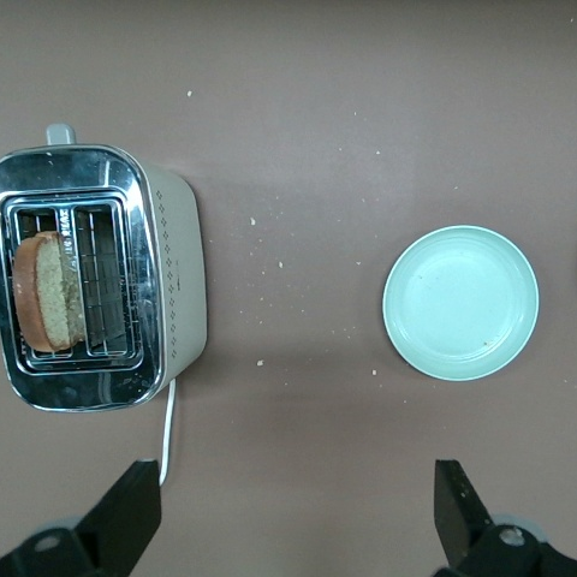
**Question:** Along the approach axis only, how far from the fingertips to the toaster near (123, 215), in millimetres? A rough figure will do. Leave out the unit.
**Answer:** 262

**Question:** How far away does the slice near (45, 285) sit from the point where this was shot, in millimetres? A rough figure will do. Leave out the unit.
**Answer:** 388

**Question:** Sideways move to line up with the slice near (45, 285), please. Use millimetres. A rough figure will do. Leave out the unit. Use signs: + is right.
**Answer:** -228

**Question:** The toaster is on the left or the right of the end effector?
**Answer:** left

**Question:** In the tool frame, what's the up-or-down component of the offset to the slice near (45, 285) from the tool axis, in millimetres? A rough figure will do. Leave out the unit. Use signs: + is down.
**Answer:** -49

